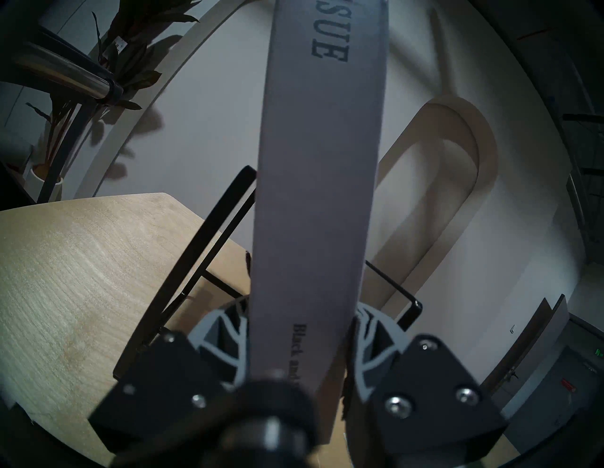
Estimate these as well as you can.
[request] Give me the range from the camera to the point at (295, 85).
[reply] approx. 0.07 m
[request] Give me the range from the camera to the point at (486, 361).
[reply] approx. 2.10 m
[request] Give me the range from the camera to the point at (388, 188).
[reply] approx. 1.55 m
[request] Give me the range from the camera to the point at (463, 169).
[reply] approx. 1.61 m
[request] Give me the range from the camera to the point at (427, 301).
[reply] approx. 1.53 m
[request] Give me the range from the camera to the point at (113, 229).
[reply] approx. 0.22 m
